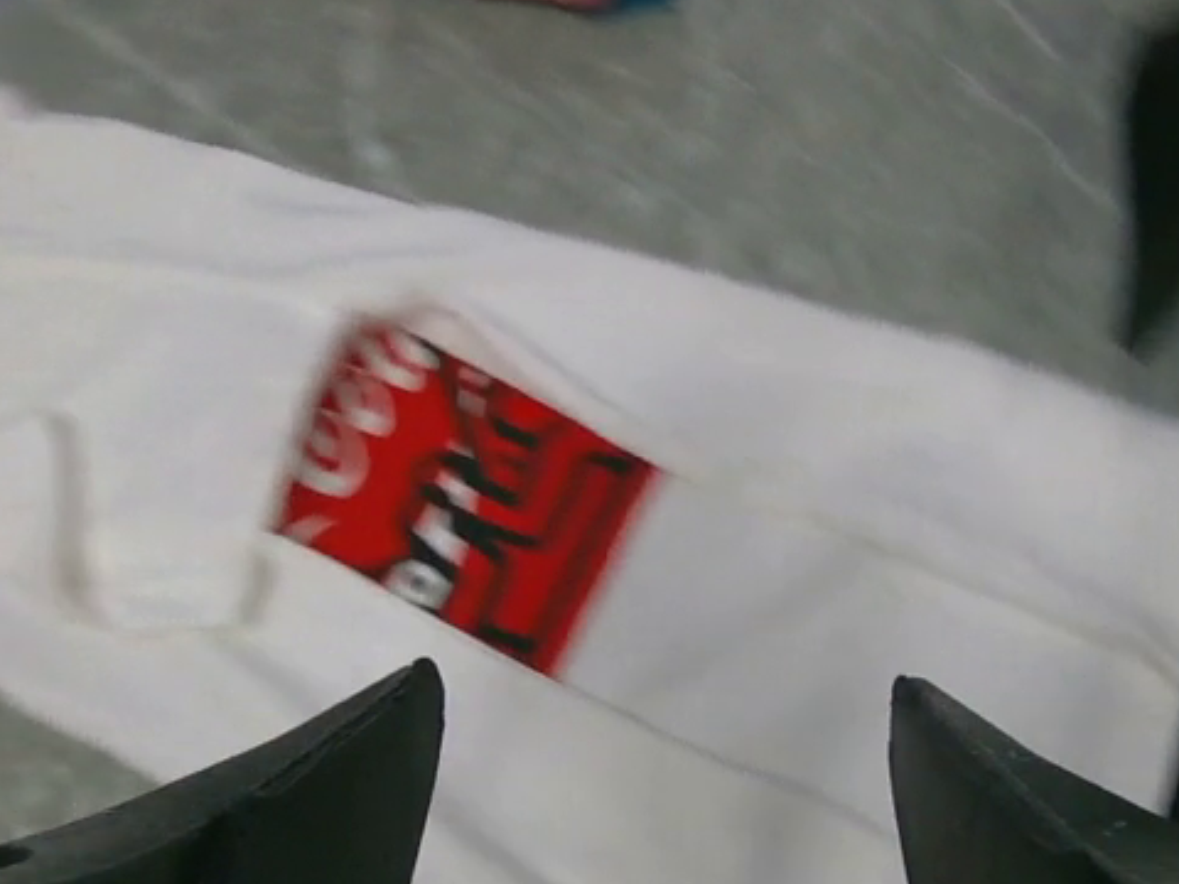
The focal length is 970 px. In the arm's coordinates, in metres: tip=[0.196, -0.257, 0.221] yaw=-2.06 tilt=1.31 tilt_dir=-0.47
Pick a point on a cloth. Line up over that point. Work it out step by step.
Cloth: at (271, 433)
Going straight down, the gripper lands at: (727, 873)
Error right in the image ≈ -0.195 m
Error up in the image ≈ 0.181 m
Image right, in the arm's axes = (cos(yaw), sin(yaw)) = (cos(-2.06), sin(-2.06)) = (-0.470, -0.883)
Image up, in the arm's axes = (-sin(yaw), cos(yaw)) = (0.883, -0.470)
Move = error right × image right + error up × image up = -0.195 × (-0.470, -0.883) + 0.181 × (0.883, -0.470) = (0.251, 0.087) m
New position = tip + move = (0.196, -0.257) + (0.251, 0.087) = (0.447, -0.170) m
Length of the move = √(0.251² + 0.087²) = 0.266 m
Lined up before the move (within 0.02 m)? 0.266 ≥ 0.02, so no
